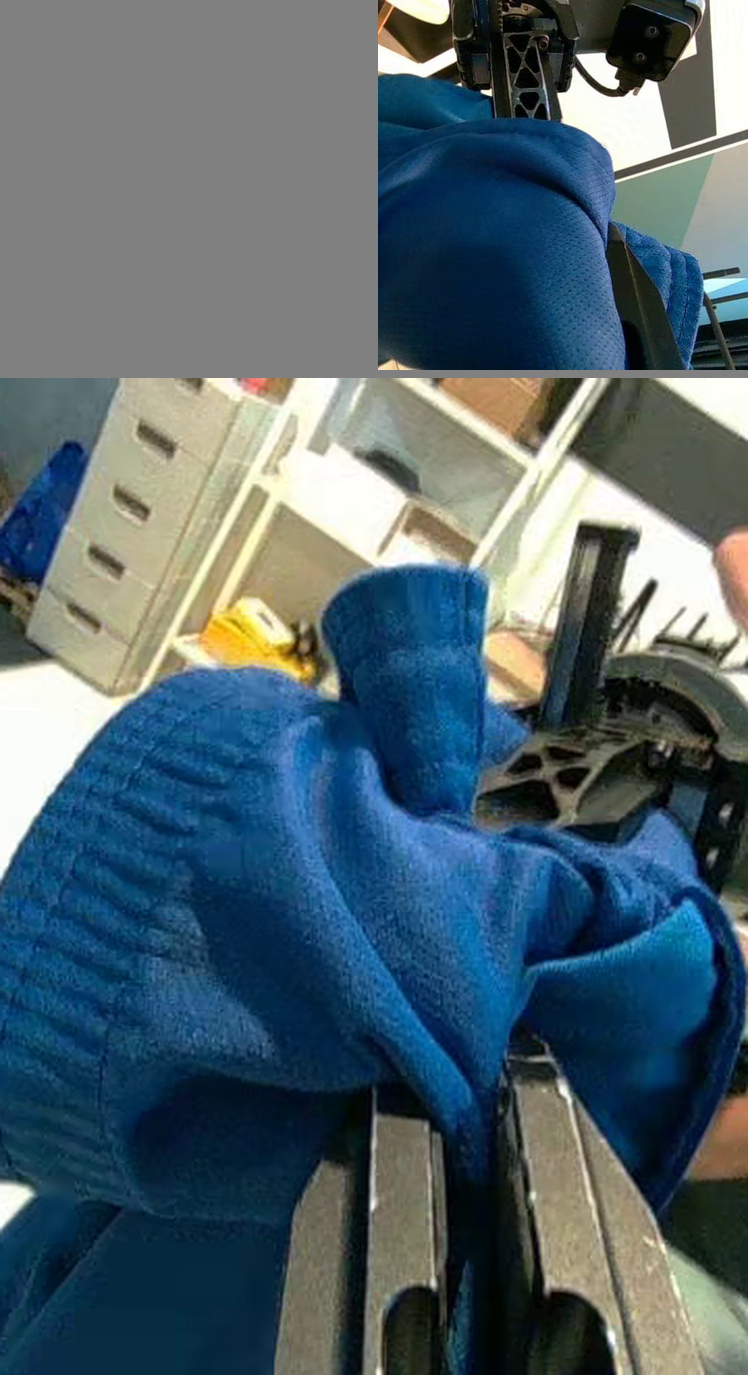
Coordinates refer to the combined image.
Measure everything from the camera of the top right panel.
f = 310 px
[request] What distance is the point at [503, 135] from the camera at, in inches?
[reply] 2.9 inches.
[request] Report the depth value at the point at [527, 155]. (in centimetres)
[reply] 6.8 centimetres.
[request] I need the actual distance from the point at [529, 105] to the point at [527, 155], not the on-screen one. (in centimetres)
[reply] 5.3 centimetres.
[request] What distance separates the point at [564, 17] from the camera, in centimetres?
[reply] 13.9 centimetres.
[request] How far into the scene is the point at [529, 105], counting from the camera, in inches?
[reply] 4.5 inches.
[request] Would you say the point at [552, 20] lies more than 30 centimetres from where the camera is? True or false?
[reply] False.
